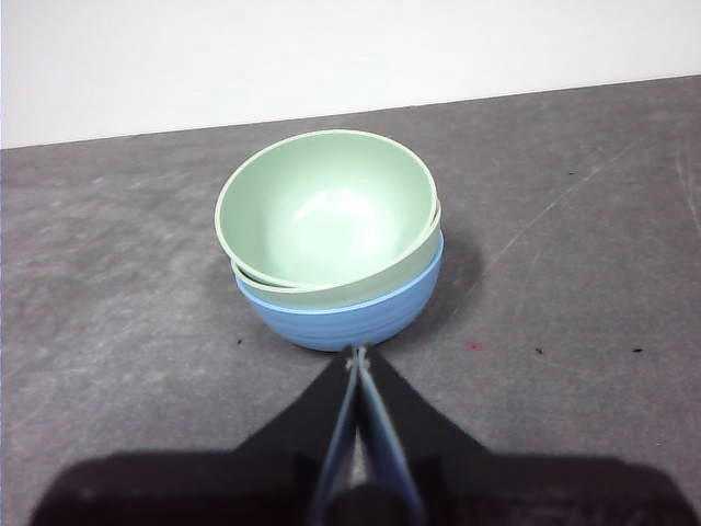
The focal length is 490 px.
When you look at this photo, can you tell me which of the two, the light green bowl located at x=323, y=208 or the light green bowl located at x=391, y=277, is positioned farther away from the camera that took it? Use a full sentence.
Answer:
Seen from the camera, of the light green bowl located at x=323, y=208 and the light green bowl located at x=391, y=277 the further one is the light green bowl located at x=323, y=208.
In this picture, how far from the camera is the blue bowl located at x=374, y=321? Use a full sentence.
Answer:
The blue bowl located at x=374, y=321 sits 27.8 centimetres from the camera.
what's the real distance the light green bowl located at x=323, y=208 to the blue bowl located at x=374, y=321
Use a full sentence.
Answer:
A straight line from the light green bowl located at x=323, y=208 to the blue bowl located at x=374, y=321 would be 11.5 centimetres long.
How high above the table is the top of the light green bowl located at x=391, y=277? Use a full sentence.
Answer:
The top of the light green bowl located at x=391, y=277 is 7.1 centimetres above the table.
